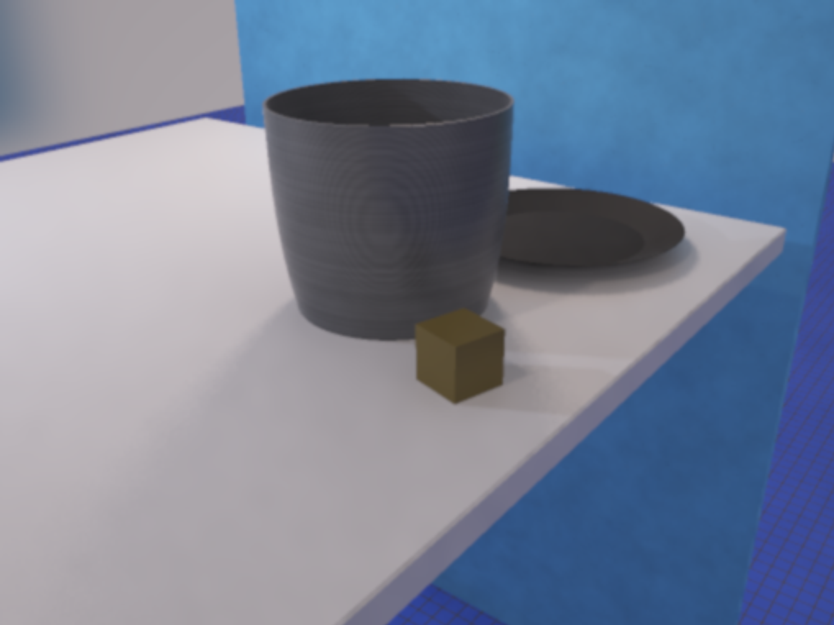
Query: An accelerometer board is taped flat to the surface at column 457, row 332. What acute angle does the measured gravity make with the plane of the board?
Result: around 90 degrees
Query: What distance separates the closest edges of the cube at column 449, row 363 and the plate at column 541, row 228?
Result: around 17 centimetres
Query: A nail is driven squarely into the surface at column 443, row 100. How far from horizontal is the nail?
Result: around 0 degrees
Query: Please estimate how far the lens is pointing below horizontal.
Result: around 25 degrees
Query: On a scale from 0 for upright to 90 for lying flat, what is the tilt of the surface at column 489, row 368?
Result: around 0 degrees
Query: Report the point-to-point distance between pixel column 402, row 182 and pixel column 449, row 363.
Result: around 14 centimetres
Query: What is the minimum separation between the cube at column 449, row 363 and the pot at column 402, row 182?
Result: around 4 centimetres
